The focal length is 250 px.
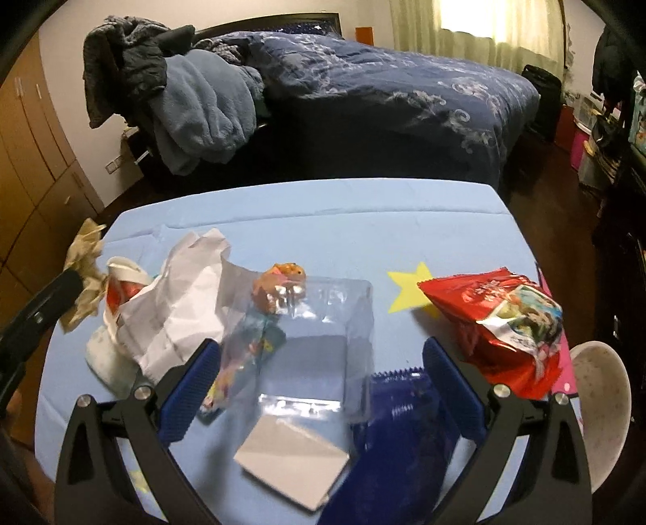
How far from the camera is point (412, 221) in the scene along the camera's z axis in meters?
0.215

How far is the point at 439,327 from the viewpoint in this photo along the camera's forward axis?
0.149m

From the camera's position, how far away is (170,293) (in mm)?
157

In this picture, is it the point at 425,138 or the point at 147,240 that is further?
the point at 425,138

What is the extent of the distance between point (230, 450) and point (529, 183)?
5.598 ft

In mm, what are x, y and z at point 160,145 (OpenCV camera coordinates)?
(-425, -319, 482)

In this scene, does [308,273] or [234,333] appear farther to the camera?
[308,273]

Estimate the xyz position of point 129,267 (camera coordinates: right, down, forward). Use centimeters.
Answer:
(-15.2, 0.0, 15.1)

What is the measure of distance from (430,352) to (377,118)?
502 mm

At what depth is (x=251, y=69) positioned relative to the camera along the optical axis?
54.0 centimetres

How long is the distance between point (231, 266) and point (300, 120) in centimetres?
62.3

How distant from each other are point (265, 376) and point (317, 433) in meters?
0.048

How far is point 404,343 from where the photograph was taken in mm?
147

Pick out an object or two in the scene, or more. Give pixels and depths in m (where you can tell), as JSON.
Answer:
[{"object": "light blue cloth", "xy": [323, 218], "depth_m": 0.230}, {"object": "white card", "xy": [294, 468], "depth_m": 0.090}, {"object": "red snack bag", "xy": [496, 318], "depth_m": 0.107}, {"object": "clear plastic box", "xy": [323, 331]}, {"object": "white round tub", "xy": [601, 400]}, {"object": "blue packet", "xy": [400, 408]}]

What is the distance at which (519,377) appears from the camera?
3.50 inches

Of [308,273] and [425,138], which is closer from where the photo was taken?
[308,273]

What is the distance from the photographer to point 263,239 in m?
0.221

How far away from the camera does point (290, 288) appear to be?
16.7 centimetres
